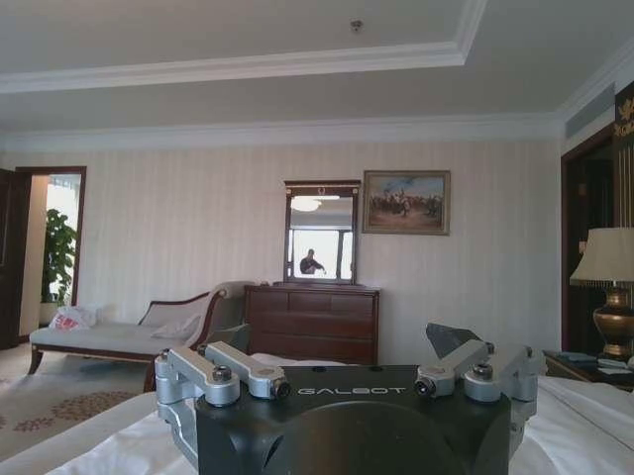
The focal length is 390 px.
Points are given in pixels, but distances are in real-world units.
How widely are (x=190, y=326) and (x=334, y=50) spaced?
96.83 inches

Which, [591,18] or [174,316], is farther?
[174,316]

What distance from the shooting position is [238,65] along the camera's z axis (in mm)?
2987

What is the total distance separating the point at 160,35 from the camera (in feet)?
8.797

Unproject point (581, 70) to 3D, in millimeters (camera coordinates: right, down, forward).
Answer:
(1888, -1223, 2771)

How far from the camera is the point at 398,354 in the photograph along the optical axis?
361.3cm

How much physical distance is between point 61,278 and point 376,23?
5.220 m

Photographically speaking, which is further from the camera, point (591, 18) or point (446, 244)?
point (446, 244)

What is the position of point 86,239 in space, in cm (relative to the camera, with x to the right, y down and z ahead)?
(-254.9, -1.7, 427.3)

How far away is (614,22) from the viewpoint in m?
2.245

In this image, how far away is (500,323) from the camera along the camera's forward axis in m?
3.466

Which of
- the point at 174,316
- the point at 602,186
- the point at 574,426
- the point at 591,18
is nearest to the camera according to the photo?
the point at 574,426

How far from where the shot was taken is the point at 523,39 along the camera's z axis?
241.9 centimetres

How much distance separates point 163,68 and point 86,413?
2617 mm

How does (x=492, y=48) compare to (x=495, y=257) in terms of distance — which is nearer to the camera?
(x=492, y=48)

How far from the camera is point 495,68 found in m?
2.787

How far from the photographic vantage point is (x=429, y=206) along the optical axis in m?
3.655

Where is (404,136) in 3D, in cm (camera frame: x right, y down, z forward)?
(83.1, -101.5, 374.8)

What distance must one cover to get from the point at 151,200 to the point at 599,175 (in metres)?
4.252

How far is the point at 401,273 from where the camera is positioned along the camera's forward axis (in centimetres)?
366.2

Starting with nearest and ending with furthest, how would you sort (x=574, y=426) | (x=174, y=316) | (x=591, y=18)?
(x=574, y=426)
(x=591, y=18)
(x=174, y=316)

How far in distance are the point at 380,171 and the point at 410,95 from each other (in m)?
0.766

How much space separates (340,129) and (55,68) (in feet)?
8.168
